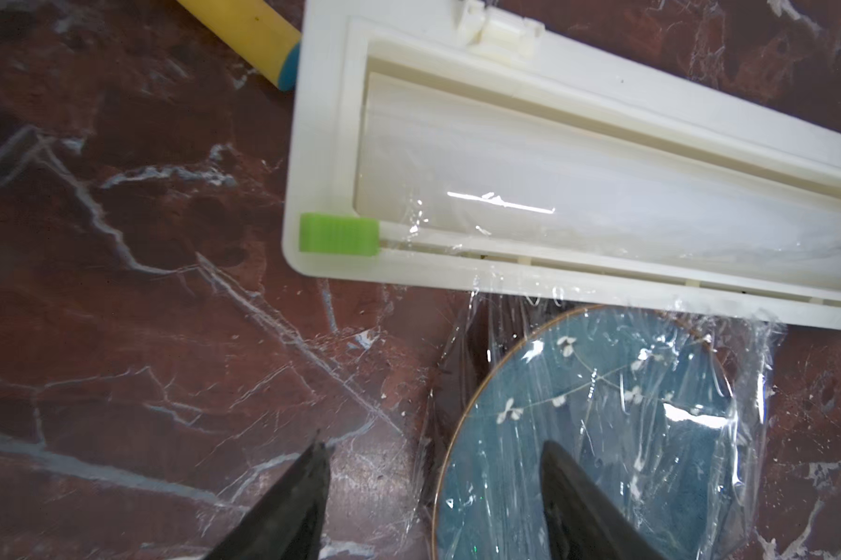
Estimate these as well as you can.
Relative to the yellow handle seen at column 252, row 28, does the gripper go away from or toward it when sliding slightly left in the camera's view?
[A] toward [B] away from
[A]
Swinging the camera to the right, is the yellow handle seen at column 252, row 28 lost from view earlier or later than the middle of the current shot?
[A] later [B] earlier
[B]
